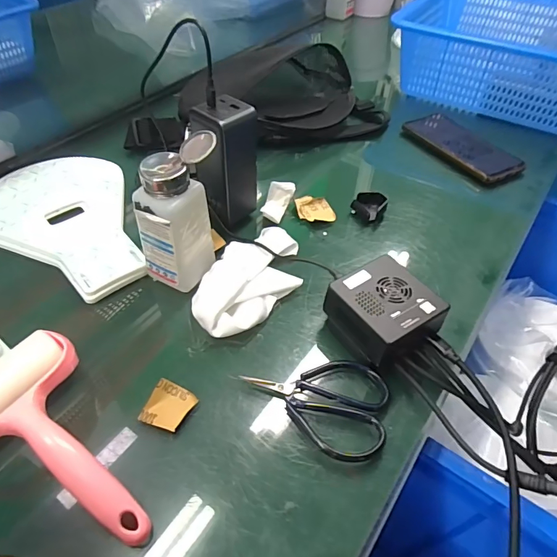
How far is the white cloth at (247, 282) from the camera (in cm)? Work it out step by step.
Opposite edges: (200, 326), (292, 238)
True span ≈ 12.8 cm
Apparent span = √((292 - 200)² + (326 - 238)²) = 127 px
Focal length ≈ 420 px
Depth = focal length · true span / apparent span = 420 · 12.8 / 127 = 42.3 cm
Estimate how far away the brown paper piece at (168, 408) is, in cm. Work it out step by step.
Opposite edges: (181, 386), (157, 428)
True span ≈ 3.9 cm
Apparent span = √((181 - 157)² + (428 - 386)²) = 48 px
Depth = focal length · true span / apparent span = 420 · 3.9 / 48 = 34.1 cm
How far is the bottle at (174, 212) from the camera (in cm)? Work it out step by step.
Opposite edges: (186, 139), (185, 293)
True span ≈ 14.3 cm
Apparent span = √((186 - 185)² + (293 - 139)²) = 154 px
Depth = focal length · true span / apparent span = 420 · 14.3 / 154 = 39.0 cm
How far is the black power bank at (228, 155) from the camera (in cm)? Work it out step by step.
Opposite edges: (218, 95), (237, 227)
True span ≈ 14.5 cm
Apparent span = √((237 - 218)² + (227 - 95)²) = 133 px
Depth = focal length · true span / apparent span = 420 · 14.5 / 133 = 45.8 cm
